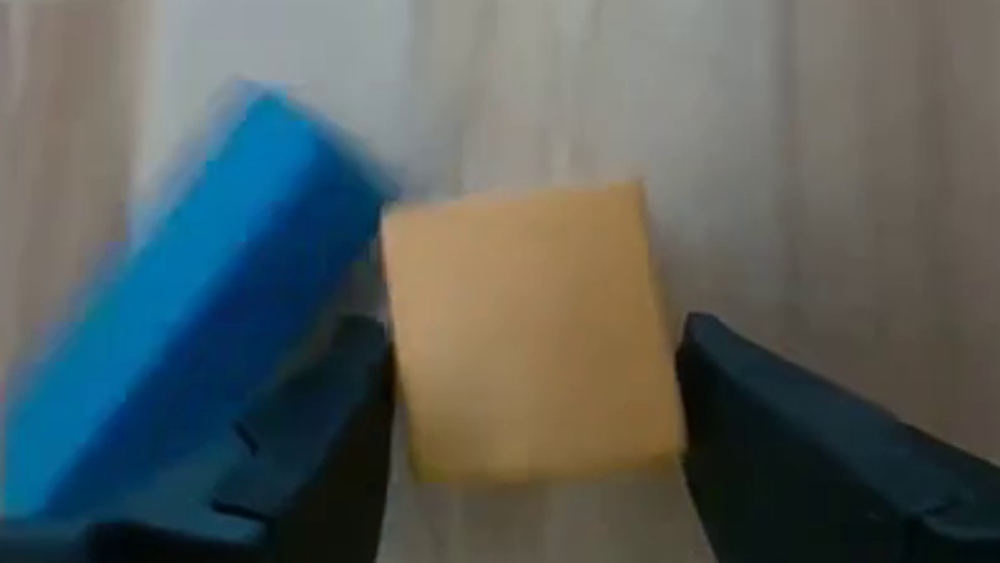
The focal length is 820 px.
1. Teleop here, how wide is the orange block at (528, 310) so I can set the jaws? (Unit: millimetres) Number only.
30
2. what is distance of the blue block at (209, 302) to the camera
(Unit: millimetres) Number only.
102
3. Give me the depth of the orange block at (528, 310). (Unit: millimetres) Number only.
90
